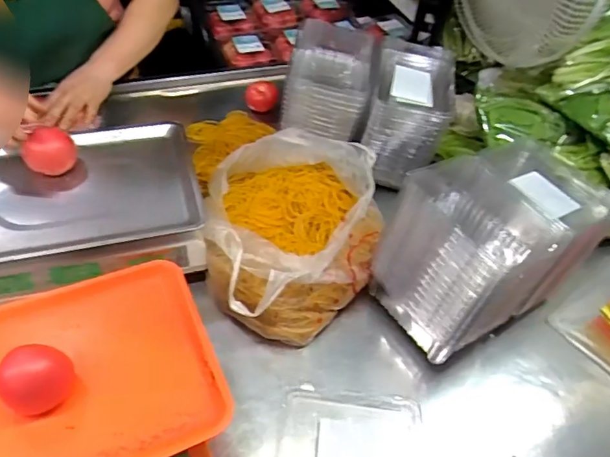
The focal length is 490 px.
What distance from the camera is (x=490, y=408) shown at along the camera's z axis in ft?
2.071

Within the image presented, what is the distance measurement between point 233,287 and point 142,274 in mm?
112

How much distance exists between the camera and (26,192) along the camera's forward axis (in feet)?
2.335

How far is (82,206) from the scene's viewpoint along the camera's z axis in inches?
27.41

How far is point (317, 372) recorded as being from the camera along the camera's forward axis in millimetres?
646

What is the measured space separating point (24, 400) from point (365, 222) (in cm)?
47.6

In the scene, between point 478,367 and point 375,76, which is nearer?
point 478,367

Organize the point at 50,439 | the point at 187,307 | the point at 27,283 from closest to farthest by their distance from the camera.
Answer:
the point at 50,439 → the point at 187,307 → the point at 27,283

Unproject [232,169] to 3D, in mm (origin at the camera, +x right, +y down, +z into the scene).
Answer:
(-113, -91, 769)

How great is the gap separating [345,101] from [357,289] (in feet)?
0.957

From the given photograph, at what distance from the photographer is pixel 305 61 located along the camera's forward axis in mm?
776

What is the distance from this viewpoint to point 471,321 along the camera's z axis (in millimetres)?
578

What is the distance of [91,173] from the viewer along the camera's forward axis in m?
0.735

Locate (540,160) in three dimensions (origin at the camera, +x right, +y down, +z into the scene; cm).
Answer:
(34.1, -9.9, 71.6)

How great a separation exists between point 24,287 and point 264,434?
36.2 centimetres

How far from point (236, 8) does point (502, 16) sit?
2.251 ft

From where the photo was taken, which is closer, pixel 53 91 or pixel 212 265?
pixel 212 265

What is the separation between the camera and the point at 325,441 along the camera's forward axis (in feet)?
1.954

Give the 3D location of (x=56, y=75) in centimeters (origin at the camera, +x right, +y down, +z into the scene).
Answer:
(-45.7, -28.1, 90.6)

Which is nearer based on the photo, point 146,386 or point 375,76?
point 146,386

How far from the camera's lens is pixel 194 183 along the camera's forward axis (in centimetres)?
72.0

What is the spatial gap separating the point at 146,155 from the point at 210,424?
43.6 cm

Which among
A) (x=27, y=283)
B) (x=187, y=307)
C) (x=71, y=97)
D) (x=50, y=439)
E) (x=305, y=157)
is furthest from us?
(x=71, y=97)
